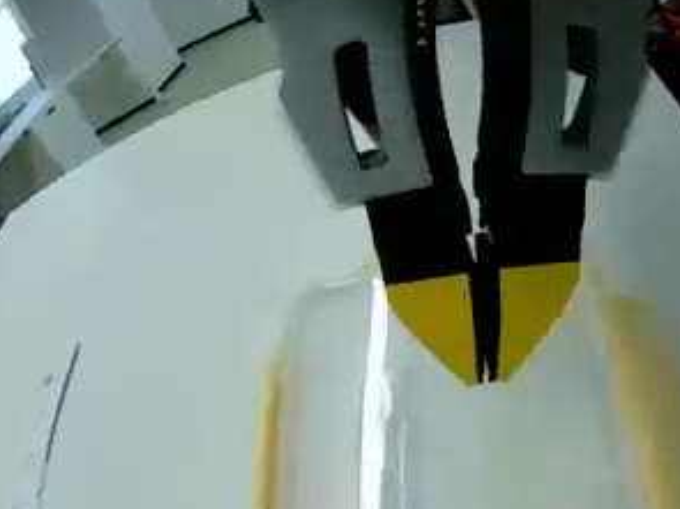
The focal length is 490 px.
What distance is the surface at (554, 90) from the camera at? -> 9.1 centimetres
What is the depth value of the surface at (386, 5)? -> 8.9 centimetres
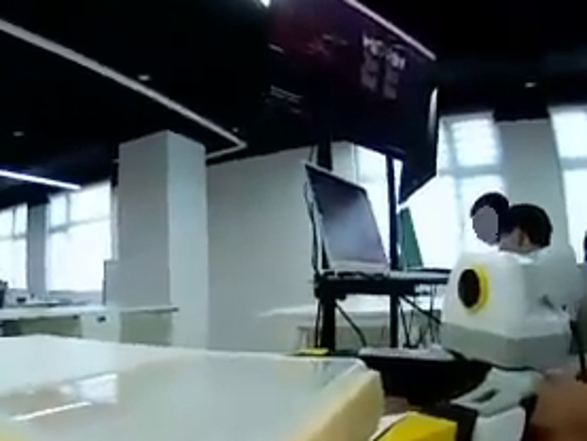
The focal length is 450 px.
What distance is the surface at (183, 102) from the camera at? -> 403.0 centimetres
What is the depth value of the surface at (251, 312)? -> 474.3 centimetres
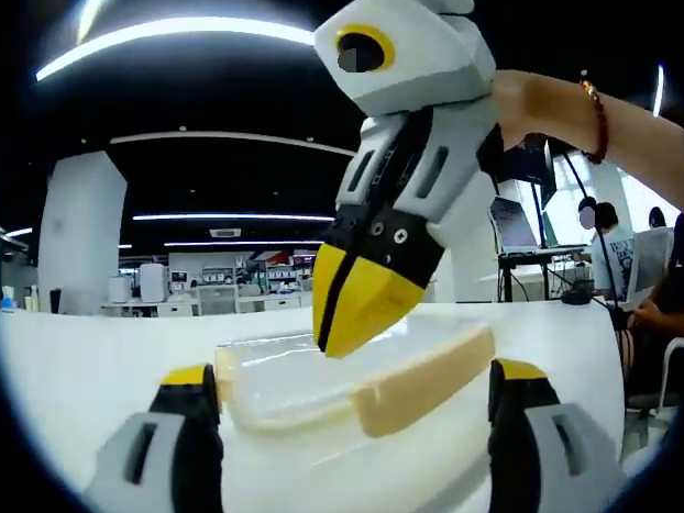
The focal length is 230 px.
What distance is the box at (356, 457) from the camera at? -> 10.9 centimetres
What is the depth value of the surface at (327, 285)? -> 9.6 centimetres
